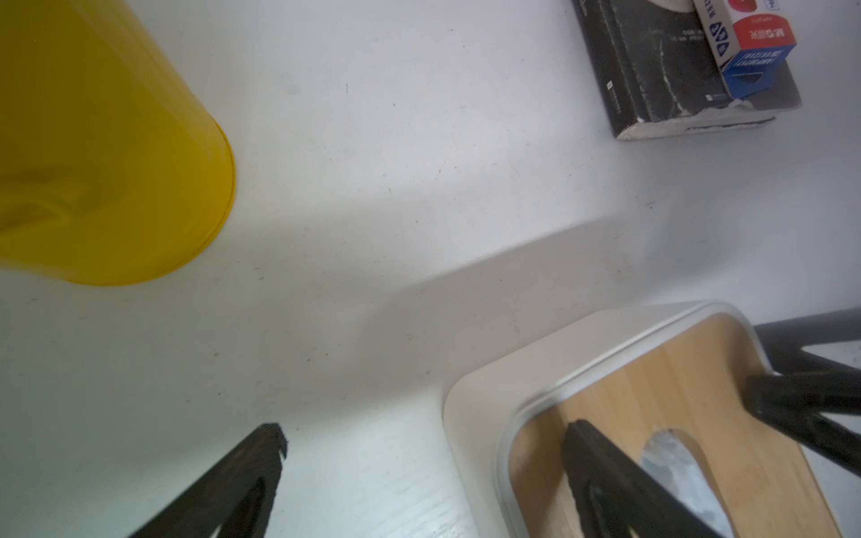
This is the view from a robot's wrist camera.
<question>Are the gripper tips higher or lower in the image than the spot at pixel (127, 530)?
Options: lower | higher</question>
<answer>higher</answer>
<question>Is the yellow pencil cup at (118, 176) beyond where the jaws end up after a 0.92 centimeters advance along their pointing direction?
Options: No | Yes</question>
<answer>Yes</answer>
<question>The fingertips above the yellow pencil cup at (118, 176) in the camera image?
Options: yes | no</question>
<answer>no</answer>
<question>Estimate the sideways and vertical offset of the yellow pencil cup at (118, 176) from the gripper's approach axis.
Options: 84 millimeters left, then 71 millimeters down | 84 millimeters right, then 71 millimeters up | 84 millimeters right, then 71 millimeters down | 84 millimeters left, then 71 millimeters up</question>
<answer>84 millimeters left, then 71 millimeters up</answer>
